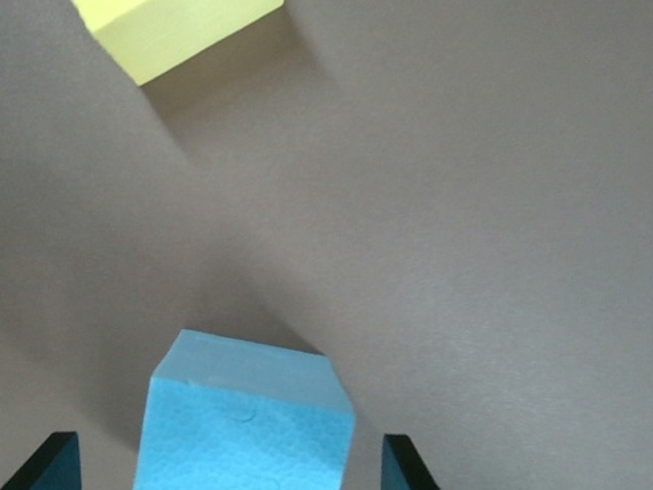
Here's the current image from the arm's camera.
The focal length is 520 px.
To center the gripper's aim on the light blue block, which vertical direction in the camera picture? up
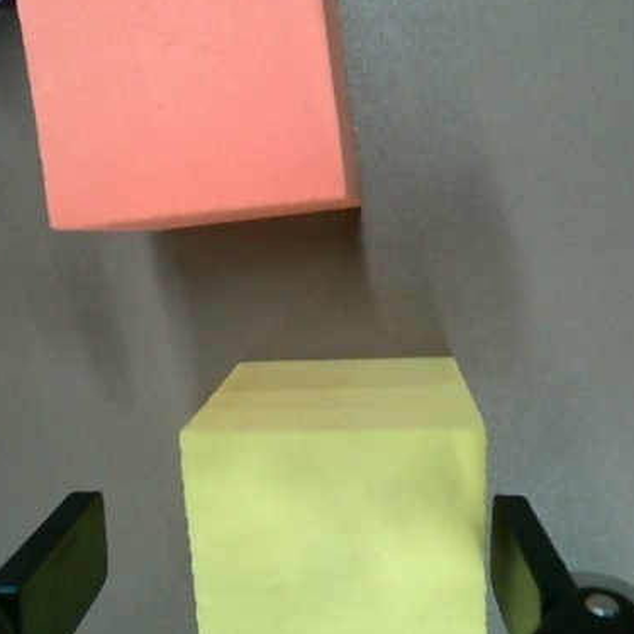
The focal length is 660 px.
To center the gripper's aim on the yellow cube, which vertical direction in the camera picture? up
